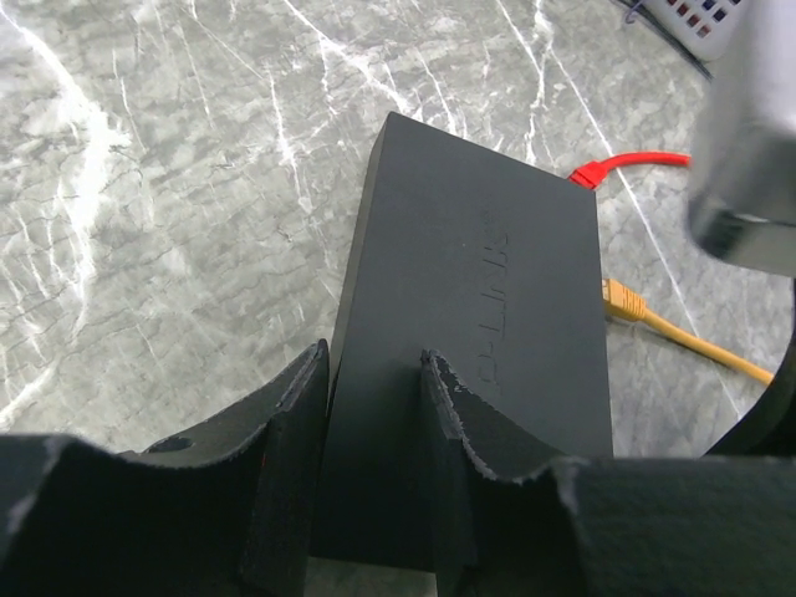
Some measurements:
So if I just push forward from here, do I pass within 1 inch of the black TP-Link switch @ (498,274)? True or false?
false
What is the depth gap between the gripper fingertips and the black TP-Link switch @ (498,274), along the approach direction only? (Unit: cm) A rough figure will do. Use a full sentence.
The remaining forward travel before the fingers are even with the black TP-Link switch @ (498,274) is 4 centimeters.
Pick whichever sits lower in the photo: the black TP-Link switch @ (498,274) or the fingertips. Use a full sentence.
The fingertips are lower in the photo.
